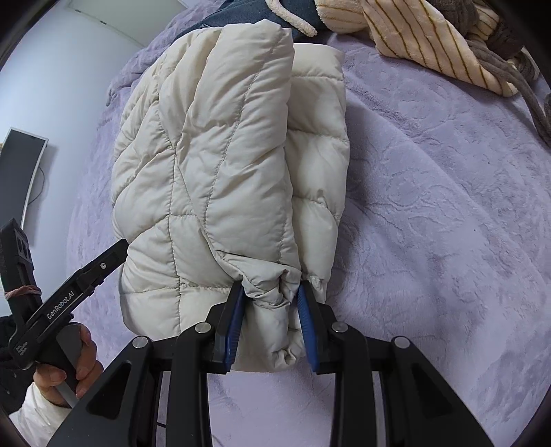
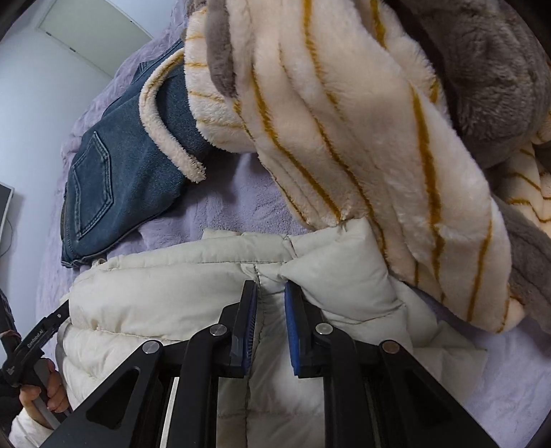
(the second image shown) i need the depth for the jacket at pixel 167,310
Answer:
Depth: 11.3 cm.
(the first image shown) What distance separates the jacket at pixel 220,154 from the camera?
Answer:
Maybe 9.3 cm.
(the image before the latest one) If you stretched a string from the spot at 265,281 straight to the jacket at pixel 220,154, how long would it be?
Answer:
~6.3 cm
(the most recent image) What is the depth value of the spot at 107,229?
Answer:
About 21.8 cm from the camera.
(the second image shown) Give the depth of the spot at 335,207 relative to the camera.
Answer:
The camera is 8.5 cm from the spot at 335,207.
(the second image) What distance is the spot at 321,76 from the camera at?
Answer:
Looks like 4.3 cm.
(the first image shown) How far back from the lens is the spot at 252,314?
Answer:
Estimated at 10.5 cm.
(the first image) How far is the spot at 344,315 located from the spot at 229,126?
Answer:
Best guess: 14.0 cm.
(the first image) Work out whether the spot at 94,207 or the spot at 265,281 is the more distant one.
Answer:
The spot at 94,207 lies farther out.
